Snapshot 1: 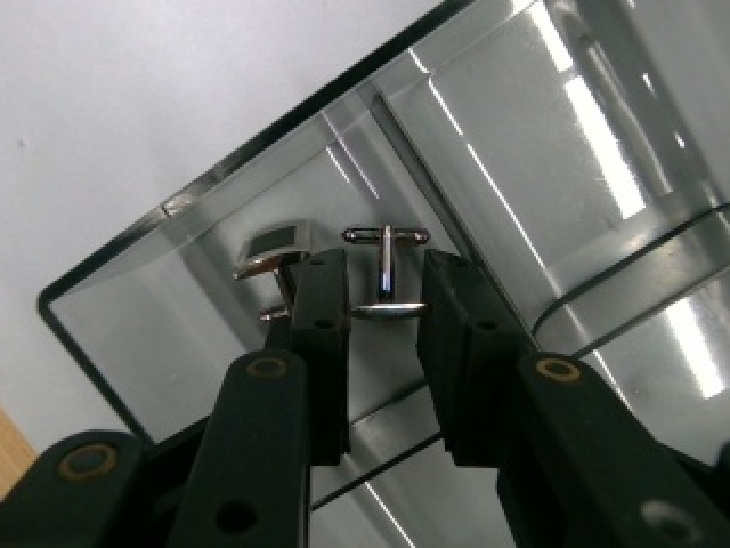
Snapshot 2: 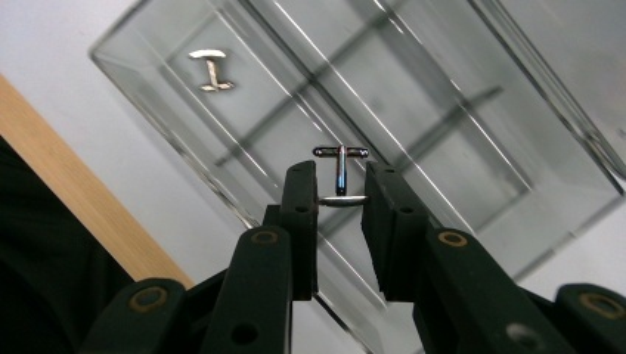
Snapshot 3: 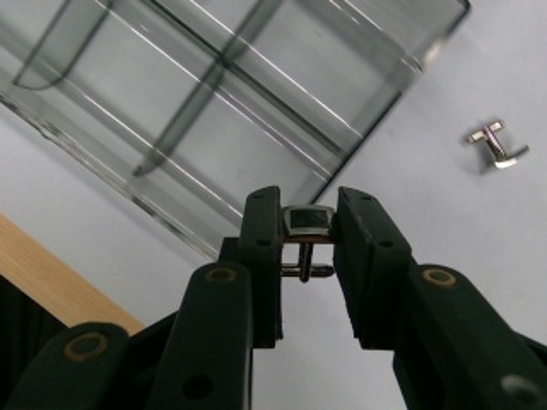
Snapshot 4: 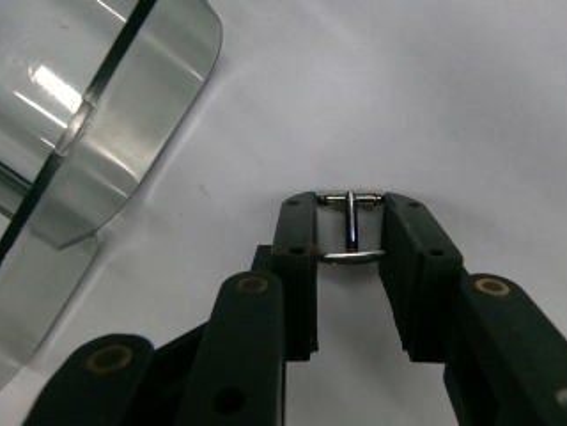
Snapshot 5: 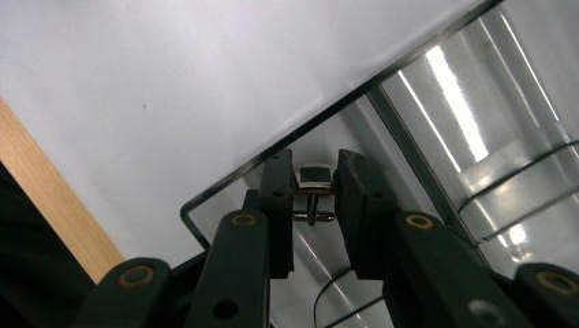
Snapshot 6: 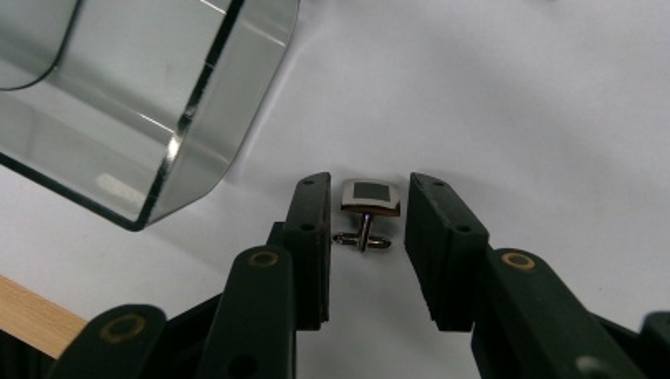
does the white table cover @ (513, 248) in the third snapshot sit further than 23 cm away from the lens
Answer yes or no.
No
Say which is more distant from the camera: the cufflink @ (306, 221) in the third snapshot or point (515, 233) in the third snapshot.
point (515, 233) in the third snapshot
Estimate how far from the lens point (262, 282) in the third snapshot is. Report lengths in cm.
7.5
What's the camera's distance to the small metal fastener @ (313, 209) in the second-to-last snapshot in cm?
9.5
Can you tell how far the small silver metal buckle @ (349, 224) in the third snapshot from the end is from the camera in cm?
9.5
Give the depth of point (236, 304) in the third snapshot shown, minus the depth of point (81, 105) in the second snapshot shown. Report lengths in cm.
-10.5
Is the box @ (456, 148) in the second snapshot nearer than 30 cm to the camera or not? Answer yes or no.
Yes
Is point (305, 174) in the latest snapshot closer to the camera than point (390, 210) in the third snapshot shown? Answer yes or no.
Yes
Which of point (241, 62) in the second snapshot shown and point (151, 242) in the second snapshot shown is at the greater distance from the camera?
point (151, 242) in the second snapshot shown
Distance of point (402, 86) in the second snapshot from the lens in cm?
16.4
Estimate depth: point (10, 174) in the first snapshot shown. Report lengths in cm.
11.0
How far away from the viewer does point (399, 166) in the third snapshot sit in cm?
17.1
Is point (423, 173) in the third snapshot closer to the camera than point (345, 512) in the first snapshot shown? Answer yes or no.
No
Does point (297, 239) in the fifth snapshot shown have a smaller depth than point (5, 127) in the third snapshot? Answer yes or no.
Yes
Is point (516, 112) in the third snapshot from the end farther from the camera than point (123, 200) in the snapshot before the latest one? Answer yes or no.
No
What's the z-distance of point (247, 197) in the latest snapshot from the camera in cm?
11.3
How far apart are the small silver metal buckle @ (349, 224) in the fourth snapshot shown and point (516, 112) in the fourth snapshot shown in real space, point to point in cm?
5.4
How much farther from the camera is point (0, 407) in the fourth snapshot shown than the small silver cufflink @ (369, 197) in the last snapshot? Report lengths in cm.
3.6
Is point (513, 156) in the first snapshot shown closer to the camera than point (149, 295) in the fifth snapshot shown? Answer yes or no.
No
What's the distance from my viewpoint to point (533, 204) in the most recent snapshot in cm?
11.0
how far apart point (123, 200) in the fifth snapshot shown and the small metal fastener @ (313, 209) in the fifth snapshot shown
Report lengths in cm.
7.9
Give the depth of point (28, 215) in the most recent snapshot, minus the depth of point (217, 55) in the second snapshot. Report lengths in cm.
-4.4
